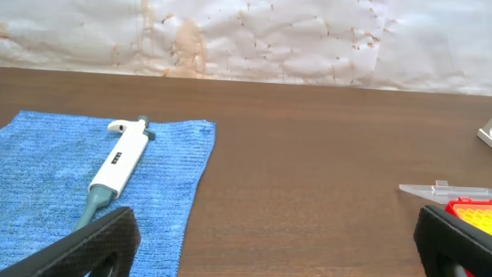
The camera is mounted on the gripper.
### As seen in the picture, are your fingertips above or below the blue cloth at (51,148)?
In the picture, the fingertips are below the blue cloth at (51,148).

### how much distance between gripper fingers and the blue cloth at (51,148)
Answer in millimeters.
Close to 395mm.

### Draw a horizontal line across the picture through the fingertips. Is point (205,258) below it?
Yes.

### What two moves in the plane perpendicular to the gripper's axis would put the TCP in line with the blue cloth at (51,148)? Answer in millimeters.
Shift 299mm to the left and 127mm down.

